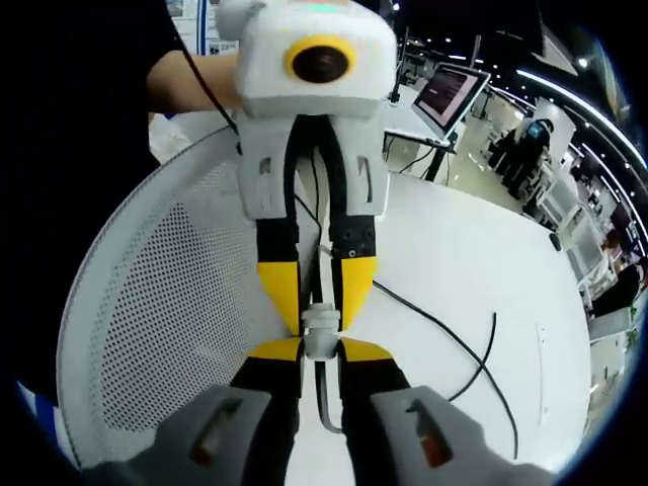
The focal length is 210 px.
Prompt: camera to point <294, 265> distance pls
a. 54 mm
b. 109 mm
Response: b

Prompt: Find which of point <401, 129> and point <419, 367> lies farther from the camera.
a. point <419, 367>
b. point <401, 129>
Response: b

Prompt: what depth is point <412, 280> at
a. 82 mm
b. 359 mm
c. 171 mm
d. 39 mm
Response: b

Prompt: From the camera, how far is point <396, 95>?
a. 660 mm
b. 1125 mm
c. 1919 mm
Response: b

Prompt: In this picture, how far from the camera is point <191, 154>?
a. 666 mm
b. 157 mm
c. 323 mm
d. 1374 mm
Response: b

